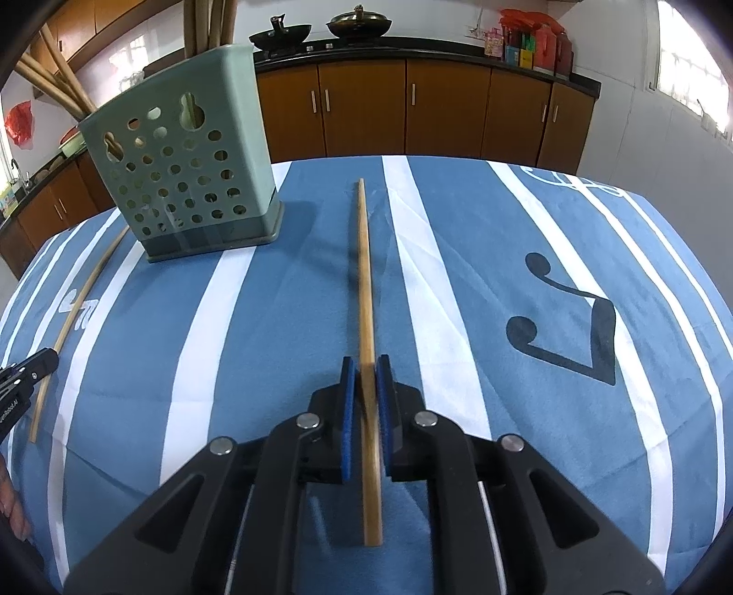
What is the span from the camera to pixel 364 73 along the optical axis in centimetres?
93.0

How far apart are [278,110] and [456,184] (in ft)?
3.781

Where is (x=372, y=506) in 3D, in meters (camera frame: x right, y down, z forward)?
(0.003, 0.082, 0.088)

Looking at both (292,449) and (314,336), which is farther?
(314,336)

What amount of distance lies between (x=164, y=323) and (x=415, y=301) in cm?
16.5

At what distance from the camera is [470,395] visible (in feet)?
0.401

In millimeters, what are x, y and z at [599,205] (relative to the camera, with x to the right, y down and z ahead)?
(303, -120, 255)

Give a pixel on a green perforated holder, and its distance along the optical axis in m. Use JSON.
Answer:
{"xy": [183, 182], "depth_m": 0.150}

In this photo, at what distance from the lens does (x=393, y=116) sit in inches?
43.34

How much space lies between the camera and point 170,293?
171 millimetres

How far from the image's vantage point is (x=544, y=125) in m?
1.099

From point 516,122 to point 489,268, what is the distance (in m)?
1.476

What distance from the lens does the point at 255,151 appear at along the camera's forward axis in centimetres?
15.9

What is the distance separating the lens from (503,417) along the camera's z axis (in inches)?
4.46

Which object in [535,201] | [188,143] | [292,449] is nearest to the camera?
[292,449]

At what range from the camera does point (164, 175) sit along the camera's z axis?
142mm

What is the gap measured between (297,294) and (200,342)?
0.067 m

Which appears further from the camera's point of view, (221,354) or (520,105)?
(520,105)
